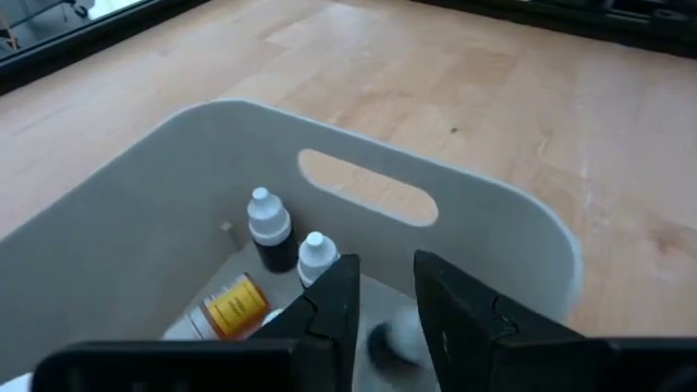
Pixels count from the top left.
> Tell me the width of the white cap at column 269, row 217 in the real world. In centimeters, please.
Around 1.5 centimeters
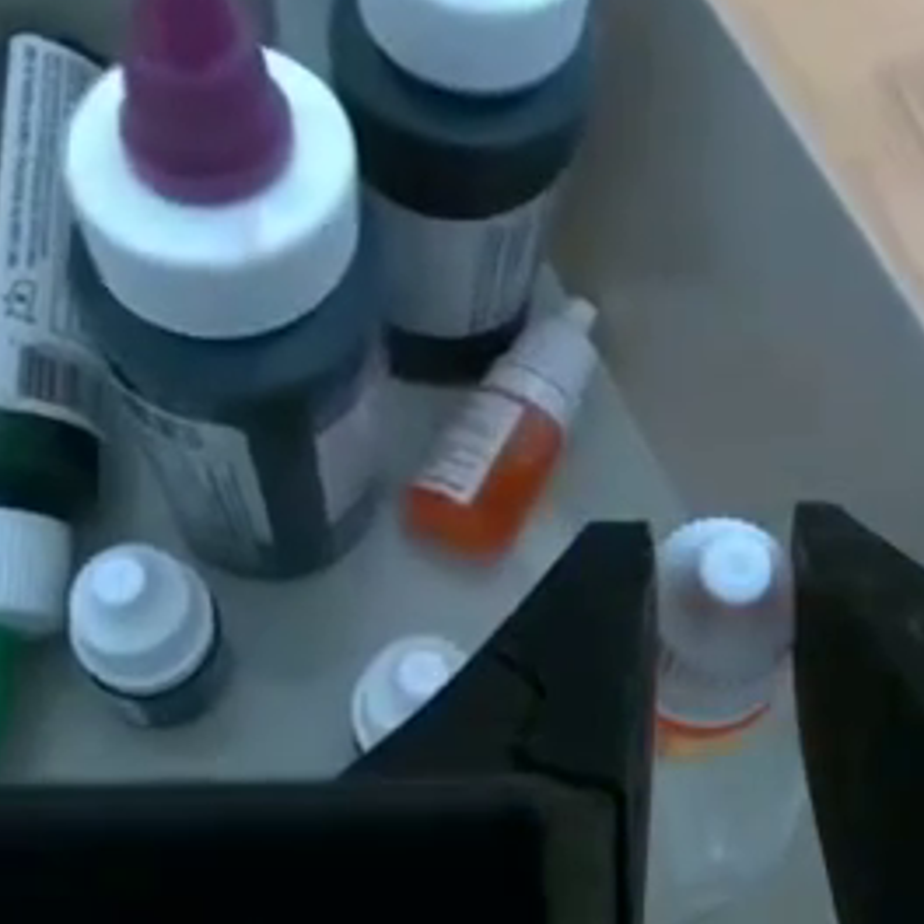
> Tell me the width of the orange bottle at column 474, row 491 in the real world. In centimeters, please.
Around 1.8 centimeters
